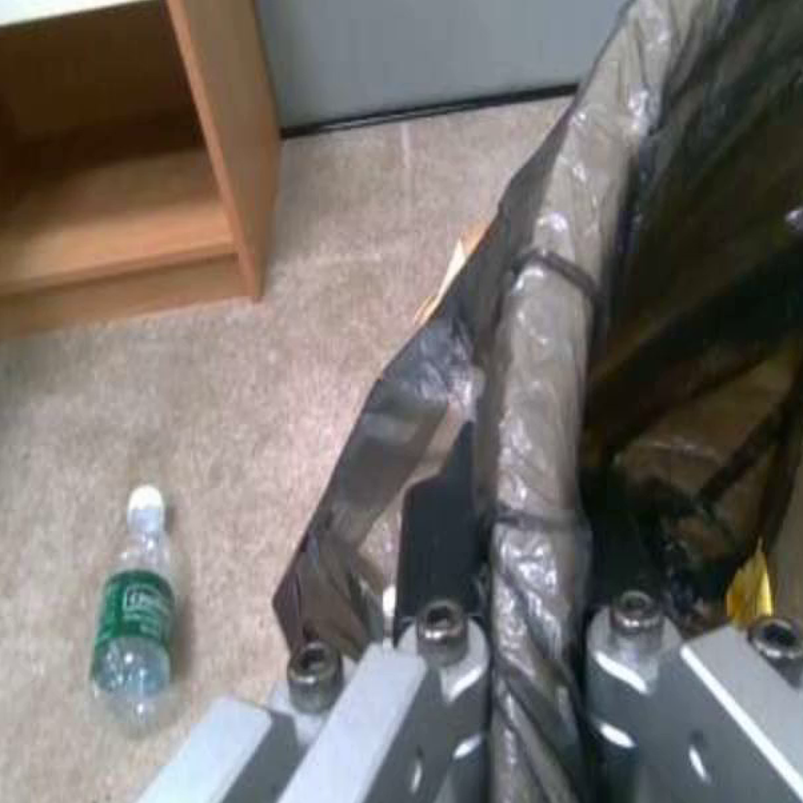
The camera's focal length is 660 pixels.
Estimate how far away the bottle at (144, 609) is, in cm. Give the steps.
Real size ≈ 6.1 cm
Edge pixels: (102, 605), (175, 612)
Apparent size = √((175 − 102)² + (612 − 605)²) = 73 px
Depth = focal length × real size / apparent size = 660 × 6.1 / 73 = 55.2 cm
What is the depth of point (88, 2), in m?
0.62
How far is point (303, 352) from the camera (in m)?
0.77
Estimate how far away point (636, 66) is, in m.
0.13
